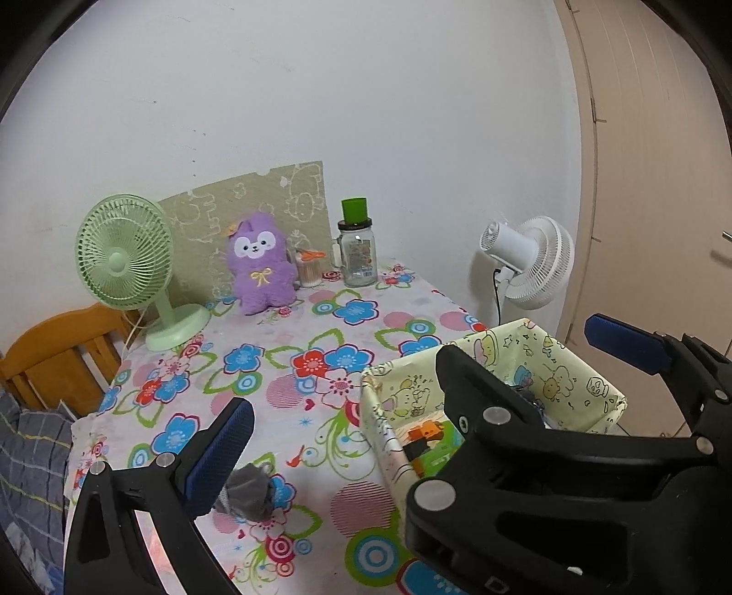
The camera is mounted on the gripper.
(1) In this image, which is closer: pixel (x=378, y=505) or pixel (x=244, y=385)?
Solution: That would be pixel (x=378, y=505).
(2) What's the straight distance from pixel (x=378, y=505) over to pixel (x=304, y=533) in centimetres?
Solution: About 7.3 cm apart.
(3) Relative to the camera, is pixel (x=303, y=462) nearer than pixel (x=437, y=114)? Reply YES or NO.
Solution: YES
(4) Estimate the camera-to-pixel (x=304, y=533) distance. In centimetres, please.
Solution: Close to 19.5 cm.
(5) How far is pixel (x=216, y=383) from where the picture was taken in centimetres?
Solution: Somewhere near 37.8 cm.
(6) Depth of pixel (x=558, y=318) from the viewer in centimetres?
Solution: That's 118.1 cm.
